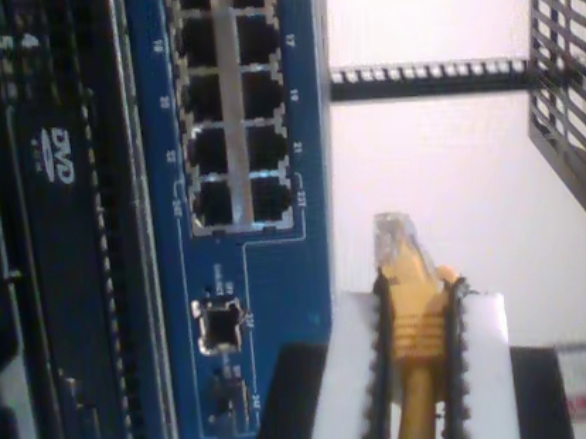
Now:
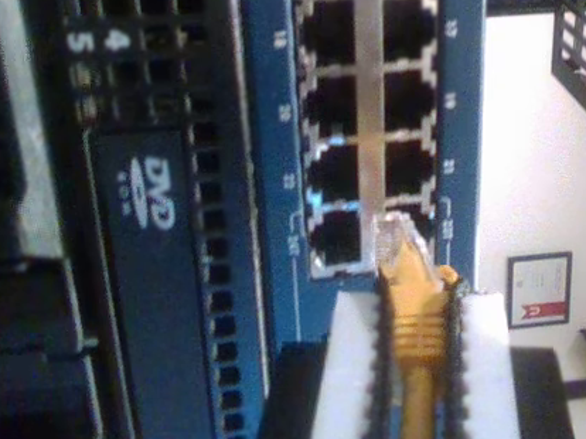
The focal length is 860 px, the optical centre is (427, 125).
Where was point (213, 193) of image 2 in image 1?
[103, 157]
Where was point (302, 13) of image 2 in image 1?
[174, 27]
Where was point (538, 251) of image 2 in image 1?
[579, 340]
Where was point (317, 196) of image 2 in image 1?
[195, 168]
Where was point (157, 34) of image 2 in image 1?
[59, 38]
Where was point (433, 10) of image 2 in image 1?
[275, 26]
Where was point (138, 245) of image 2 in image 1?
[47, 195]
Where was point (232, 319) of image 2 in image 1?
[122, 259]
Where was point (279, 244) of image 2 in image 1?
[166, 206]
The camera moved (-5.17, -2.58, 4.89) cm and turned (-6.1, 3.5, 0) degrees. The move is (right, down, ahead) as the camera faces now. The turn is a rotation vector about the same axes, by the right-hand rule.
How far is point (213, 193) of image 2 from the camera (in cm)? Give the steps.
Same point in image 1: (103, 157)
Lens distortion: small
Without the rotation = (103, 157) rotated by (6.1, -3.5, 0) degrees = (41, 65)
Parallax in x = 41 - 213 = -172 px
Pixels from centre = 41 - 427 = -386 px
Depth = (focal length * move right - pixels from centre * move ahead) / parallax = (860 * (-5.17) - (-386) * 4.89) / (-172) = (-4446.2 - (-1887.54)) / (-172) = -2558.66 / (-172) = 14.9 cm
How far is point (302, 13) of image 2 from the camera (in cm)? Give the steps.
Same point in image 1: (174, 27)
Lens distortion: small
Without the rotation = (174, 27) rotated by (6.1, -3.5, 0) degrees = (111, -70)
Parallax in x = 111 - 302 = -191 px
Pixels from centre = 111 - 427 = -316 px
Depth = (focal length * move right - pixels from centre * move ahead) / parallax = (860 * (-5.17) - (-316) * 4.89) / (-191) = (-4446.2 - (-1545.24)) / (-191) = -2900.96 / (-191) = 15.2 cm
